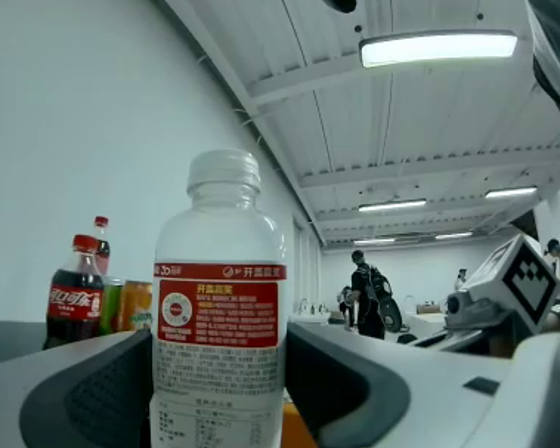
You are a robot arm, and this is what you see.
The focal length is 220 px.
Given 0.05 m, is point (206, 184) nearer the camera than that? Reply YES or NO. NO.
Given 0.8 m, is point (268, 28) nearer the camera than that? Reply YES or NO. NO.
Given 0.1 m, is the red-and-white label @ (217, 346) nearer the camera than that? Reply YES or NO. YES.
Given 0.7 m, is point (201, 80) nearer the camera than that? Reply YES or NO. NO.
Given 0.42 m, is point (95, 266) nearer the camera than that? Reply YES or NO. YES.
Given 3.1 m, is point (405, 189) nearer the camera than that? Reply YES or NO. NO.
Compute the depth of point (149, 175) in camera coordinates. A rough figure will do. 0.87 m.
